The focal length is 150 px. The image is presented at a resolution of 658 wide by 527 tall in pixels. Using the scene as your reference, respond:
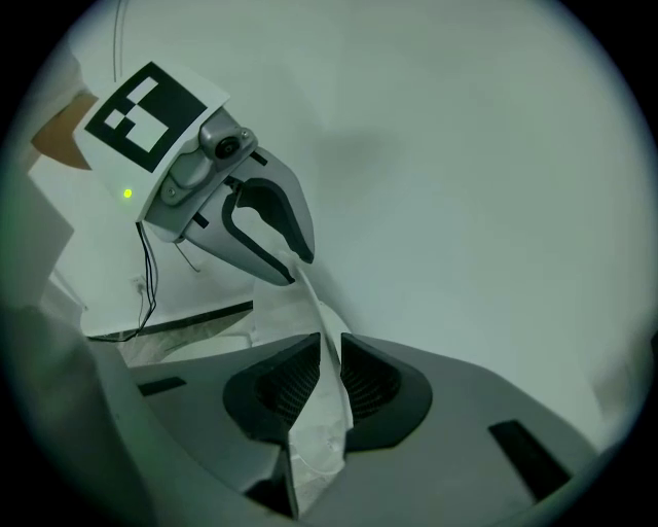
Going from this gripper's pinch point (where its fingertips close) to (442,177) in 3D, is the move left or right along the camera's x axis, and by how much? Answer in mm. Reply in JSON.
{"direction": "right", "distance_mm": 238}

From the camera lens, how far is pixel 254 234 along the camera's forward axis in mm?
644

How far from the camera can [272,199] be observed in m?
0.132

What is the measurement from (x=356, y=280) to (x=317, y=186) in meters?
0.436

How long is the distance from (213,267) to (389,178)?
0.796 m

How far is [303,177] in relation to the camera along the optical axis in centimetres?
59.3

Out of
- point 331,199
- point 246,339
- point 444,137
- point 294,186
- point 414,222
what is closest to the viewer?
point 294,186

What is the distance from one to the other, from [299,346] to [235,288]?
87.4cm

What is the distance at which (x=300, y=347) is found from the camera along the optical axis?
0.278 feet

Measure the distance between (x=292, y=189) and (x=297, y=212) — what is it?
21mm

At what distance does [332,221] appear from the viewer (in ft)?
2.052

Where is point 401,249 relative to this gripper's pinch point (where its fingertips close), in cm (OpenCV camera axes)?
(19.8, -8.2, 28.7)

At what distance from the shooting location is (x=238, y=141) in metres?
0.080

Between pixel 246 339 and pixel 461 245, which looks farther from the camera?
pixel 246 339

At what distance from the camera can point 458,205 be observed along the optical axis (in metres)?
0.246

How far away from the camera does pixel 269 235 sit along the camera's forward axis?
2.258ft

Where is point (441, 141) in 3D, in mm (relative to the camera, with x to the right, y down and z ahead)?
(228, -243, 231)

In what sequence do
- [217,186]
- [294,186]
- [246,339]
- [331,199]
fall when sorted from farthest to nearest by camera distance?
[331,199] → [246,339] → [294,186] → [217,186]

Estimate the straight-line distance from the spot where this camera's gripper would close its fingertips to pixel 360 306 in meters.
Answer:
0.526

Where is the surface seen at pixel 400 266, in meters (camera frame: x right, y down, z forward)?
(0.194, 0.016, 0.407)

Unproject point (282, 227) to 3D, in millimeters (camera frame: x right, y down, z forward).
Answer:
(-48, -33, 151)

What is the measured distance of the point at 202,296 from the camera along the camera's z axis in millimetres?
693

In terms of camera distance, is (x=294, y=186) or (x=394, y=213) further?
(x=394, y=213)

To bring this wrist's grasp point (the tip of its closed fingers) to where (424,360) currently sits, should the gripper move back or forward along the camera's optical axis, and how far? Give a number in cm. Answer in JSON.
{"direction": "back", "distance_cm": 4.3}

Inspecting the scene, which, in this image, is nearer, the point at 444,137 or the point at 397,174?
the point at 444,137

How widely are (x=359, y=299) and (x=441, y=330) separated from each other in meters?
0.325

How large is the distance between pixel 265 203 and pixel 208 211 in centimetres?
6.1
